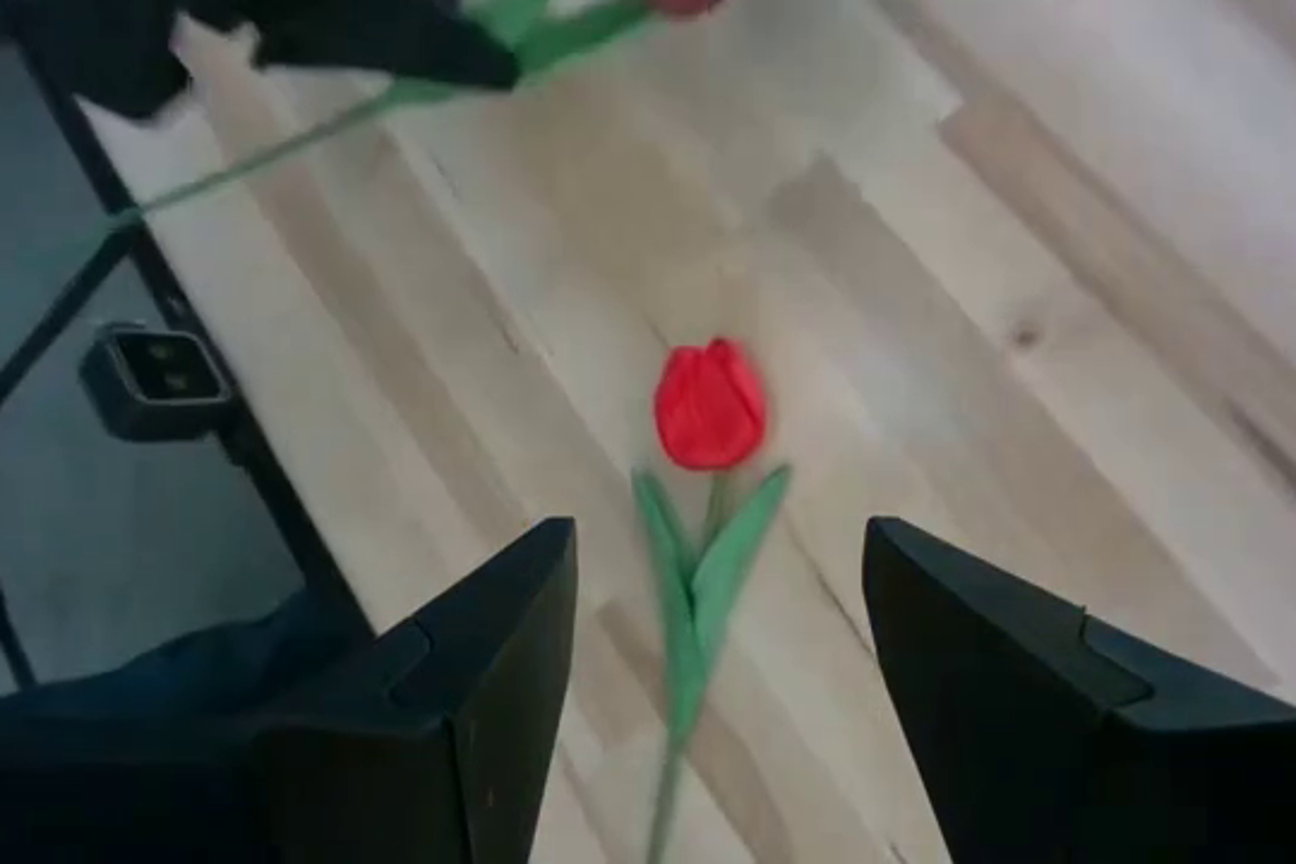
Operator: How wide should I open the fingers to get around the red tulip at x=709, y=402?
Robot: 1.5 in
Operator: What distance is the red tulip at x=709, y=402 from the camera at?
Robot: It's 10.7 in away.
